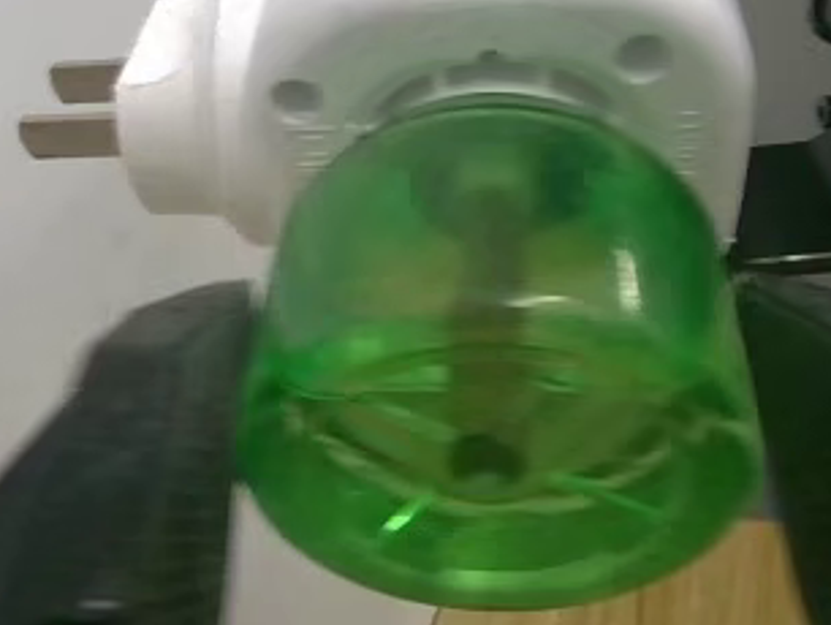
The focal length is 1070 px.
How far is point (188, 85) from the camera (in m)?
0.113
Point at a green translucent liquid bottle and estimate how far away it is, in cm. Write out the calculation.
Location: (498, 417)
Endpoints: (501, 101), (501, 607)
Apparent span = 607 − 101 = 506 px
Physical span ≈ 4.5 cm
Distance = focal length × physical span / apparent span = 1070 × 4.5 / 506 = 9.5 cm
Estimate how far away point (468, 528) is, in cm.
9.4
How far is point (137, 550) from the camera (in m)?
0.063
